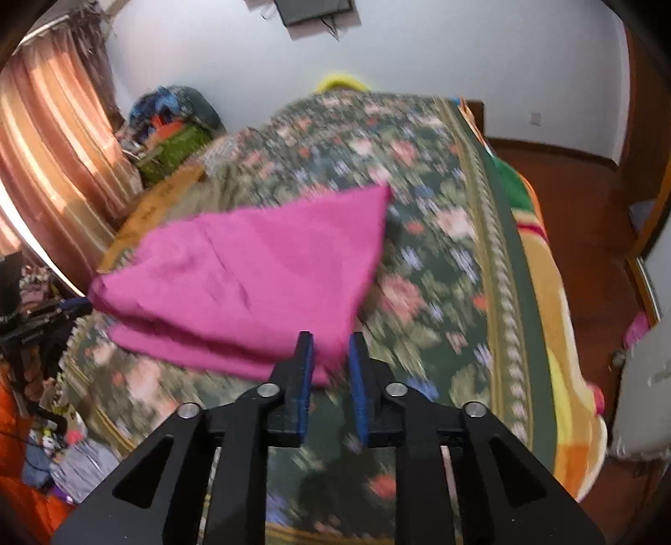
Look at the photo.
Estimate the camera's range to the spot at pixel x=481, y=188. About 315 mm
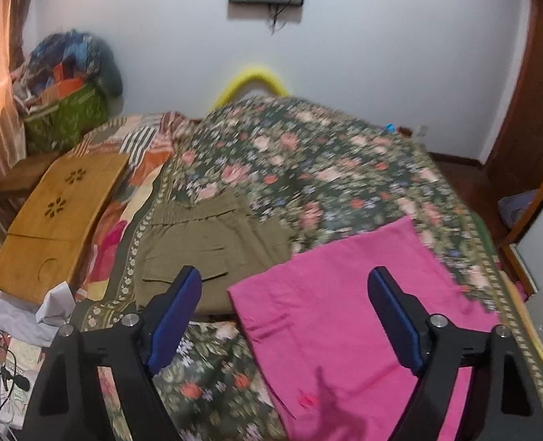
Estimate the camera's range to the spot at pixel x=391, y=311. About 85 mm
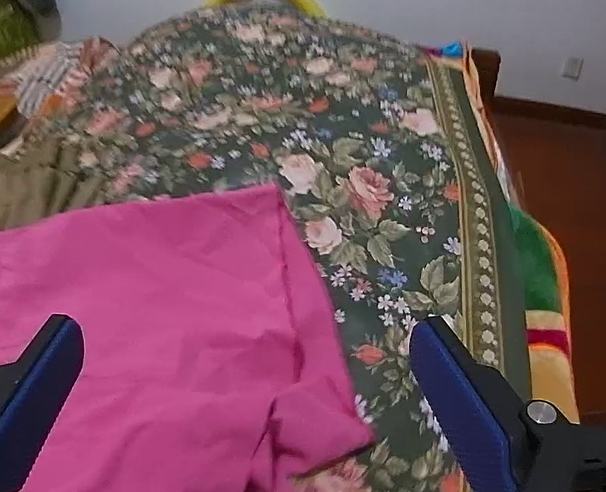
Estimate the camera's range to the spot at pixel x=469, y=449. About 80 mm
